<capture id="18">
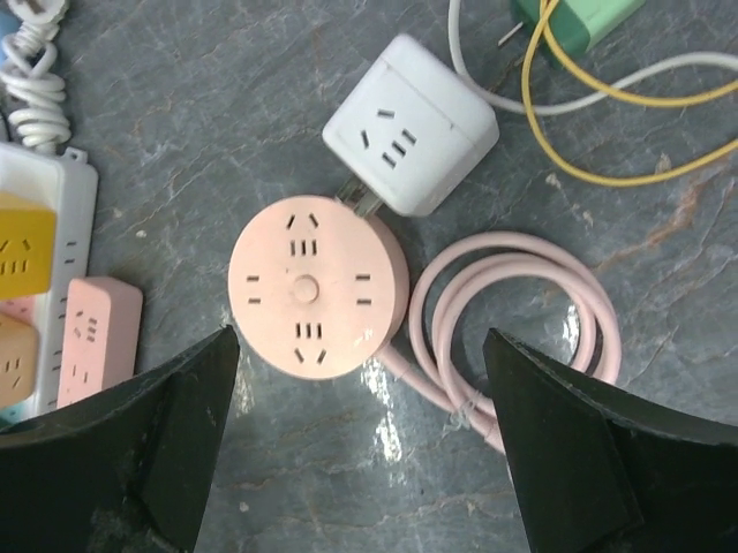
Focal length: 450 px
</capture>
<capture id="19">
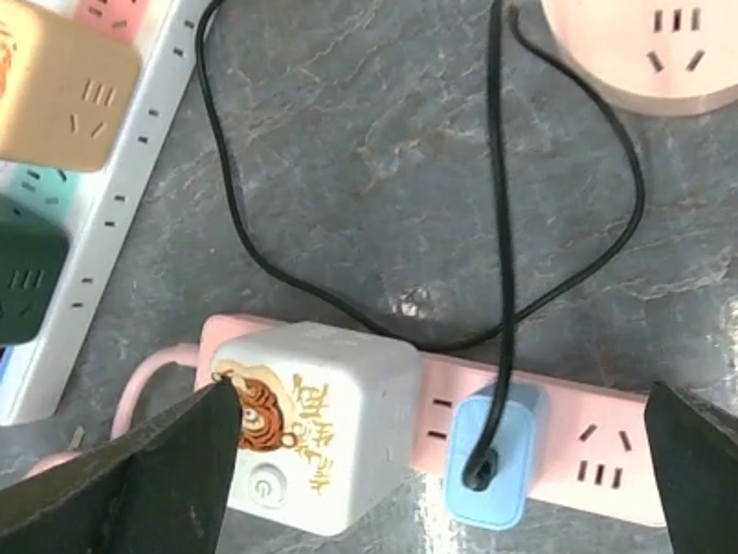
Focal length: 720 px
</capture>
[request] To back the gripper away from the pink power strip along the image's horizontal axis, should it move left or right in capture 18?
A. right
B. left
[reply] A.
